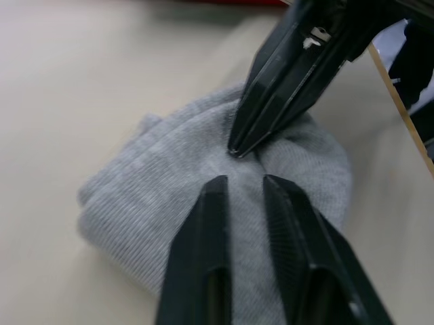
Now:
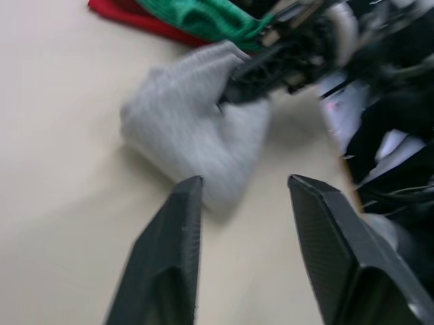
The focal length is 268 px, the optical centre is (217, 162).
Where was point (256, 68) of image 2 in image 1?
moved
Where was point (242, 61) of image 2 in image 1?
moved
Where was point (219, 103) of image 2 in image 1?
moved
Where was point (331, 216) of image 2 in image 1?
on the gripper
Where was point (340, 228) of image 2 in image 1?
on the gripper
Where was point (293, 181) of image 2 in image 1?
on the gripper
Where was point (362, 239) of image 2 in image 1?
on the gripper
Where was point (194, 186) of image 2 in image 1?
on the gripper
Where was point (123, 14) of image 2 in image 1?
out of view
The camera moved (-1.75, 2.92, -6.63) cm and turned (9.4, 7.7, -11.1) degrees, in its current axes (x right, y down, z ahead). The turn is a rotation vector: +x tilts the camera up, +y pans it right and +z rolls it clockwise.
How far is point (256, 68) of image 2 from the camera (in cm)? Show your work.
In image 1: it moved, so can't triangulate
Estimated depth ≈ 19.0 cm
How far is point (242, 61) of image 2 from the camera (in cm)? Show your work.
In image 1: it moved, so can't triangulate
Estimated depth ≈ 19.7 cm
